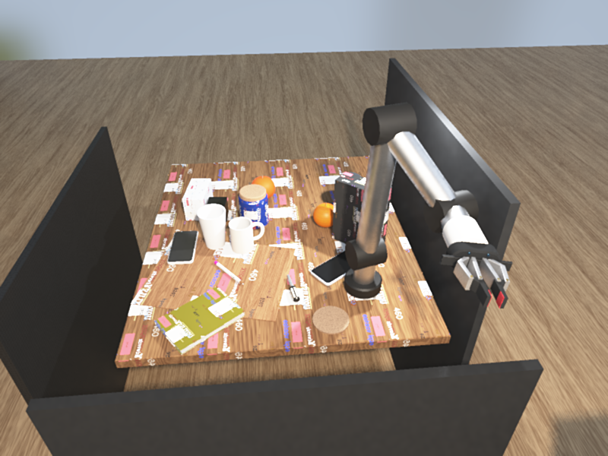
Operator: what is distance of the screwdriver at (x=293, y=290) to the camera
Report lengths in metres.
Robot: about 1.2 m
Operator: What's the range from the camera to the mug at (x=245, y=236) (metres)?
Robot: about 1.3 m
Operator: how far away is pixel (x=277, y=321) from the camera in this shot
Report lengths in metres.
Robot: about 1.1 m
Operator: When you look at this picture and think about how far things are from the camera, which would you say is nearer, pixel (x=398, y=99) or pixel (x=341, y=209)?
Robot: pixel (x=341, y=209)
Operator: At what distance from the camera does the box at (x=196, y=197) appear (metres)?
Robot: about 1.4 m
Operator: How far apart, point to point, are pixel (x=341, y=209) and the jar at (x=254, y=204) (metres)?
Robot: about 0.3 m
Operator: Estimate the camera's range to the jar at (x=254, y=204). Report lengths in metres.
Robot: about 1.4 m
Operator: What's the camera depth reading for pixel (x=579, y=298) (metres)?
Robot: about 2.1 m
